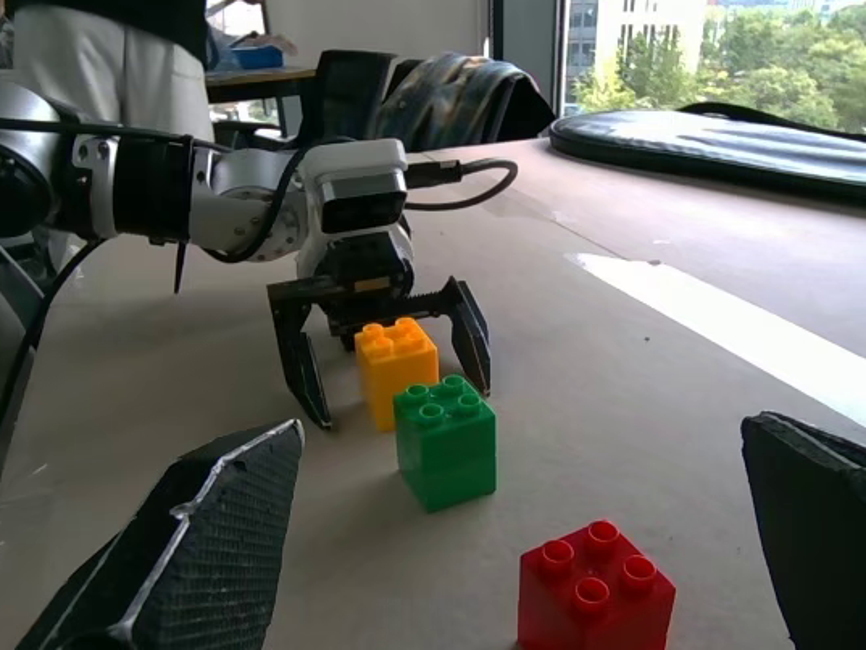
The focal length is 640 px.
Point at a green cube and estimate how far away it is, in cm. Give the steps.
Location: (444, 421)
Edges: (441, 383), (452, 505)
Size in the image = √((452 - 441)² + (505 - 383)²) = 122 px
True size ≈ 4.7 cm
Distance = focal length × true size / size in the image = 640 × 4.7 / 122 = 24.7 cm
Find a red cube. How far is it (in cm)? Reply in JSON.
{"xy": [595, 600], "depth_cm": 15.6}
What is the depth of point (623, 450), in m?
0.269
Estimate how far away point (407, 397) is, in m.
0.243
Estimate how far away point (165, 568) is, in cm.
6.1
